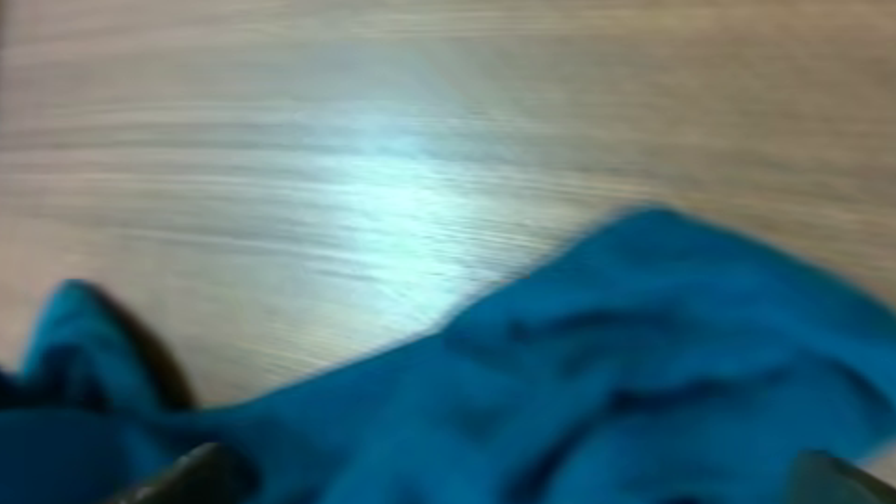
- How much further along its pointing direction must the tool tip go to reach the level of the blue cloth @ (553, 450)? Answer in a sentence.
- The blue cloth @ (553, 450) lies ahead of the gripper tips, along the gripper axis, by 8.3 centimeters.
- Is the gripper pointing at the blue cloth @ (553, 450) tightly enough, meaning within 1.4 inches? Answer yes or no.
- no
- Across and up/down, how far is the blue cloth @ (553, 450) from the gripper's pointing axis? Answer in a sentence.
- Aligning the claw with the blue cloth @ (553, 450) in the end effector's frame takes 0.9 centimeters right and 7.1 centimeters down.
